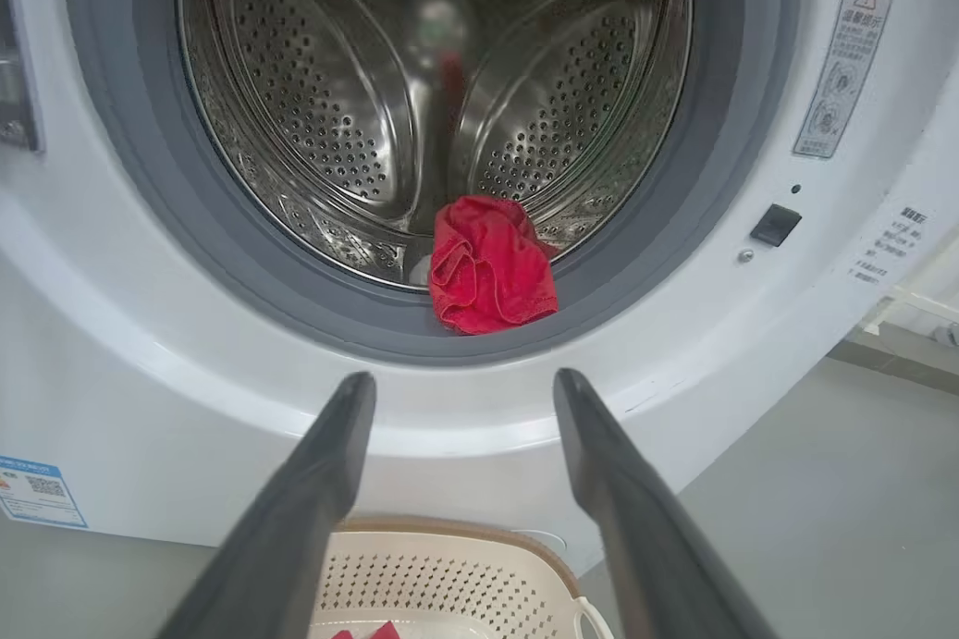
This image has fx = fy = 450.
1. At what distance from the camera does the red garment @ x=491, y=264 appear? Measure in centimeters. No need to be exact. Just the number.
34
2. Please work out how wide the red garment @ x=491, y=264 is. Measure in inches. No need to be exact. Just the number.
4
